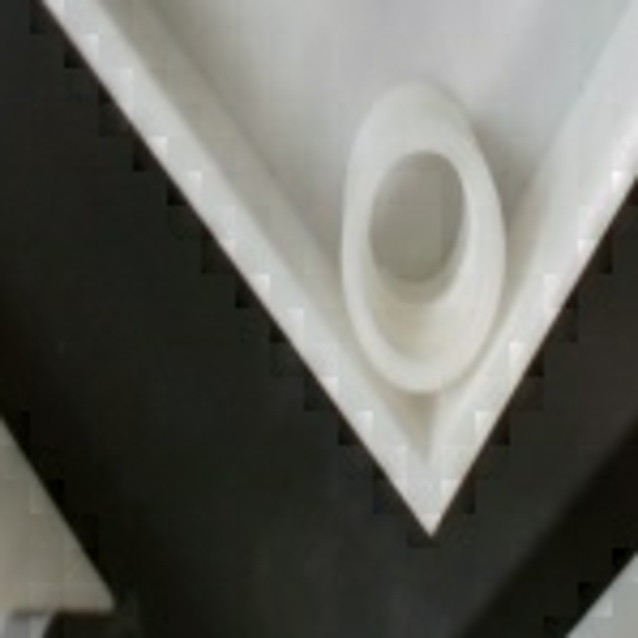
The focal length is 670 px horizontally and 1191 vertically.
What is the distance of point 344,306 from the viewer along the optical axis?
150mm

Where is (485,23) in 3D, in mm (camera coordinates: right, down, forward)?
(38, -37, 149)

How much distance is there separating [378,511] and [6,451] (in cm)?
8.7

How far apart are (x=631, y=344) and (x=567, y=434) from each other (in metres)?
0.020

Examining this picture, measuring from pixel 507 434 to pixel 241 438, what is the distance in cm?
6.6

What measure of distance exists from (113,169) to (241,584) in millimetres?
66

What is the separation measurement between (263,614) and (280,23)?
0.084 m

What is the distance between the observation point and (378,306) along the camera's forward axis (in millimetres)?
143

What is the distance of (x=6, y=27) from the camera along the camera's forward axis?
155 mm

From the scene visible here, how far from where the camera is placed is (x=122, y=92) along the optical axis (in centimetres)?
13.3

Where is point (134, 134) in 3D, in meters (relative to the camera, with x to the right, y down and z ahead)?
(-0.041, -0.023, 0.157)

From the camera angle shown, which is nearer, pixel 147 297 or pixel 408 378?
pixel 408 378

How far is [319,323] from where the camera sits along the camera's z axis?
137 millimetres

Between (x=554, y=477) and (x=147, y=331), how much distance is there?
0.337 ft

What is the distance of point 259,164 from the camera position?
15.5cm

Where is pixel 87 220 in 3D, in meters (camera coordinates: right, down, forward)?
(-0.053, -0.013, 0.161)

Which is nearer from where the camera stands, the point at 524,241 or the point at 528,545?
the point at 524,241

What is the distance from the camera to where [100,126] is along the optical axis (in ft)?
0.515

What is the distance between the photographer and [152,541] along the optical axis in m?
0.175

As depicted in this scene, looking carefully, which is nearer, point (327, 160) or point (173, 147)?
point (173, 147)

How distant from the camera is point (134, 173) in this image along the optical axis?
159mm
